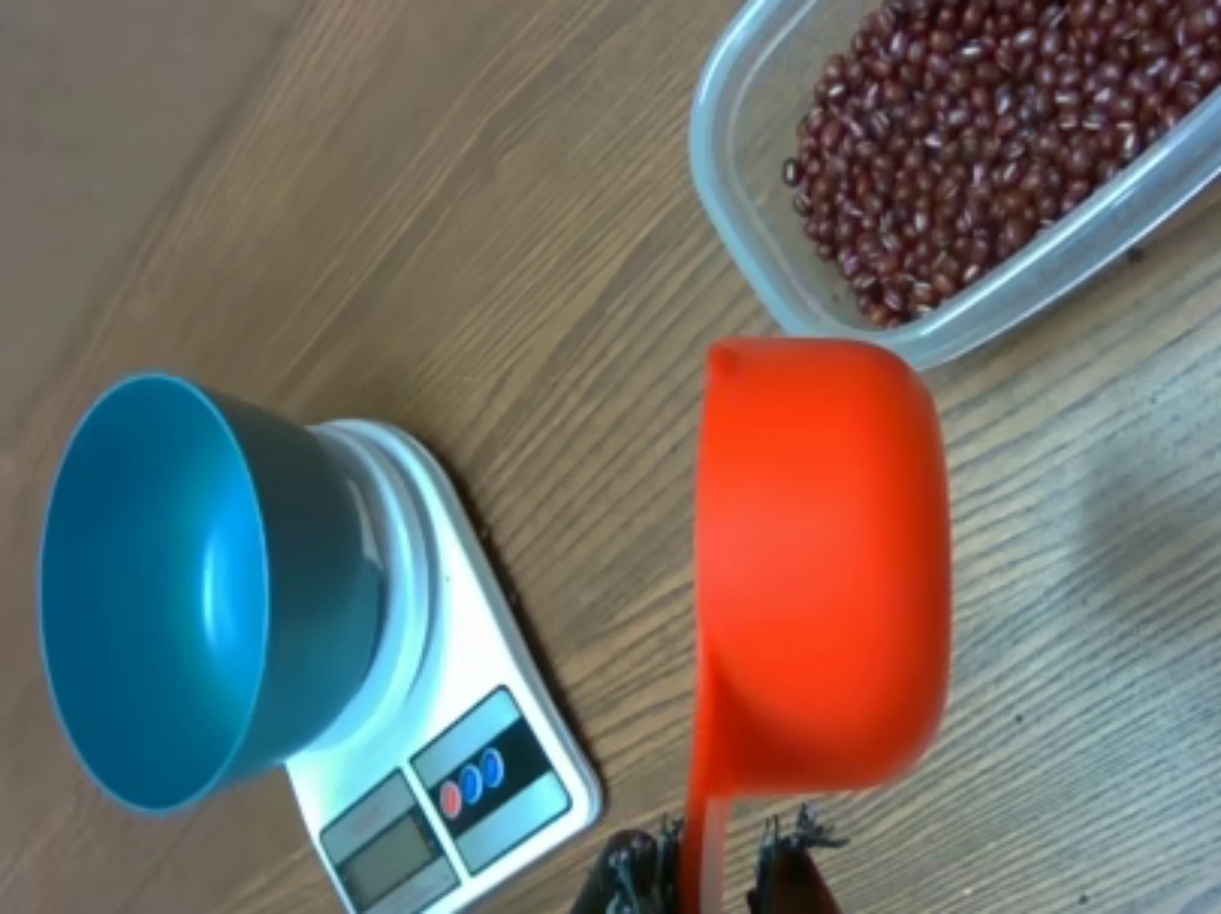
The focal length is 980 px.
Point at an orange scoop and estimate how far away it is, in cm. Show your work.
Position in the image: (824, 475)
Opposite edges: (697, 682), (941, 693)
Span in the image = sqrt((941 - 697)^2 + (693 - 682)^2) = 244 px
Actual span: about 2.4 cm
Distance from the camera = focal length * actual span / span in the image = 980 * 2.4 / 244 = 9.6 cm
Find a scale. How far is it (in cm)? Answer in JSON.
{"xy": [441, 779], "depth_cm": 39.9}
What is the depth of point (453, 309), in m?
0.430
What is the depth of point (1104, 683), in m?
0.283
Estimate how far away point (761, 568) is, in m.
0.091
